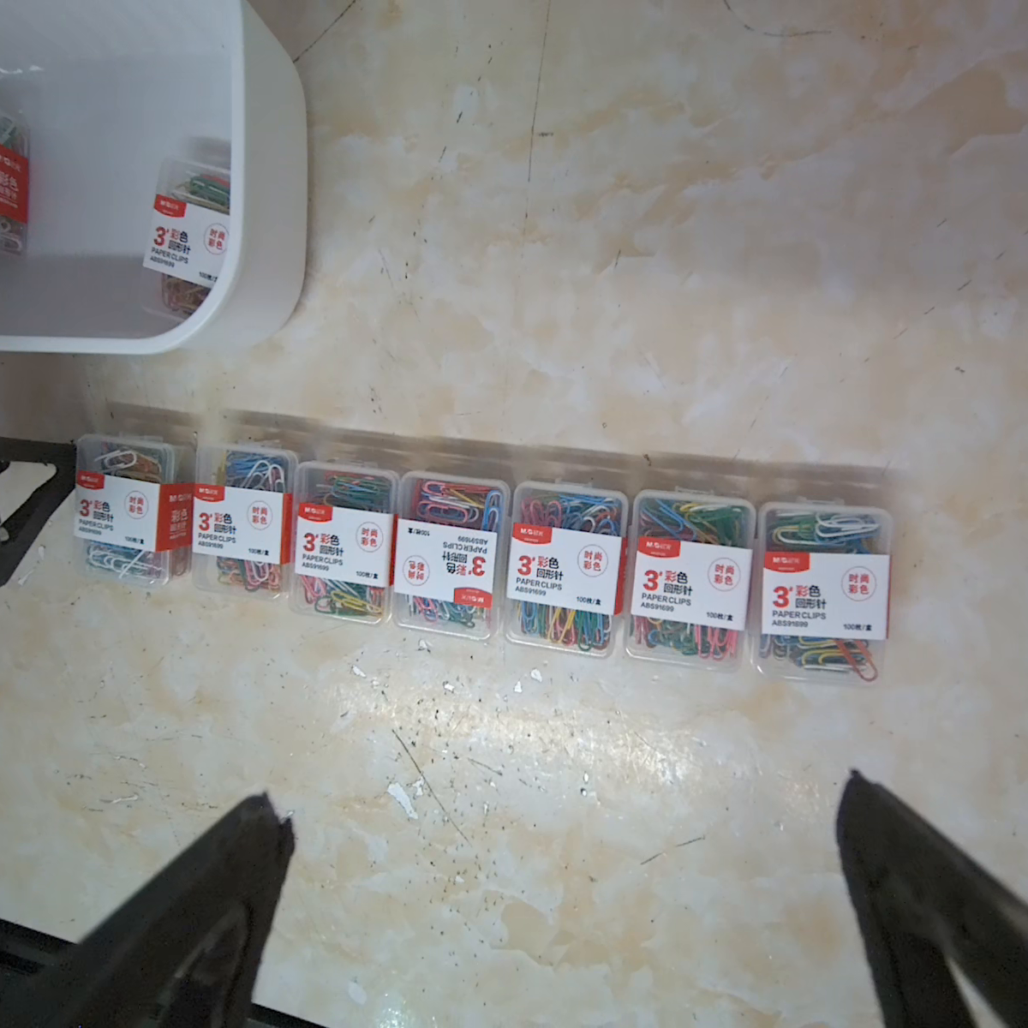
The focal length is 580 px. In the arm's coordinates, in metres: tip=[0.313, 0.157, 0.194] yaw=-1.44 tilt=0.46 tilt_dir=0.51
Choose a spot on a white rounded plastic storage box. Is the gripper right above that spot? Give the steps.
White rounded plastic storage box: at (137, 83)
Spot straight below the gripper: (630, 610)
Offset right in the image: about -0.257 m
Offset up in the image: about 0.241 m
Image right, in the arm's axes = (cos(yaw), sin(yaw)) = (cos(-1.44), sin(-1.44)) = (0.130, -0.991)
Image up, in the arm's axes = (-sin(yaw), cos(yaw)) = (0.991, 0.130)
Move = offset right * image right + offset up * image up = -0.257 * (0.130, -0.991) + 0.241 * (0.991, 0.130) = (0.205, 0.286) m
Target = tip + move = (0.313, 0.157) + (0.205, 0.286) = (0.518, 0.443) m
Length of the move = sqrt(0.205^2 + 0.286^2) = 0.352 m
Lined up (within 0.02 m)? 0.352 >= 0.02, so no
